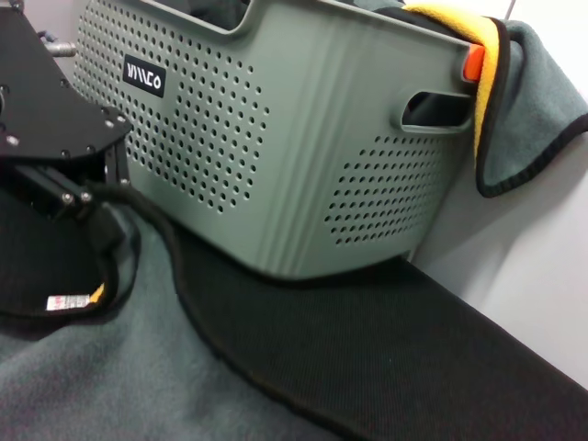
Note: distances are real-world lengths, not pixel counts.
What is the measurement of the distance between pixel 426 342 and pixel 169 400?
0.631 feet

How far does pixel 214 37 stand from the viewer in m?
0.373

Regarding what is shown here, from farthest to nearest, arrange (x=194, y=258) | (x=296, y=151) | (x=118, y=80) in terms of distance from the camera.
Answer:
1. (x=118, y=80)
2. (x=194, y=258)
3. (x=296, y=151)

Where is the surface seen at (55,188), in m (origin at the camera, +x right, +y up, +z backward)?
(-0.120, 0.017, -0.276)

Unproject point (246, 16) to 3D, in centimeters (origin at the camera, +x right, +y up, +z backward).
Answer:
(-3.3, 12.7, -34.5)

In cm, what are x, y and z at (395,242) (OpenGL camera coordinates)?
(8.1, -1.6, -47.5)

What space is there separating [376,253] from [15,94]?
0.286 metres

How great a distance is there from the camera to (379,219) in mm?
432

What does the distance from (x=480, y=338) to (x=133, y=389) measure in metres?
0.258

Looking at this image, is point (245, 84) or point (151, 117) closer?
point (245, 84)

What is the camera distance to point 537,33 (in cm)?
47.0

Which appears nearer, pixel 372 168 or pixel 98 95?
pixel 372 168

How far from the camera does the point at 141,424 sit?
9.97 inches

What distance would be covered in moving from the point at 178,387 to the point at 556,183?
0.333 metres

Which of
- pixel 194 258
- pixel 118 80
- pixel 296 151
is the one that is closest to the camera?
pixel 296 151

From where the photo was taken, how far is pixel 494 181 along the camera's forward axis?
43.5 cm

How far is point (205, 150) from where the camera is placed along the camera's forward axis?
399mm

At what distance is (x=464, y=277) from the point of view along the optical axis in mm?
522

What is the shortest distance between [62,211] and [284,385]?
5.75 inches

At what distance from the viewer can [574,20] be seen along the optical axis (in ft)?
1.463

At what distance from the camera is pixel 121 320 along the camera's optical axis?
0.313 meters

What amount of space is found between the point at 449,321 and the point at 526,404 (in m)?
0.090
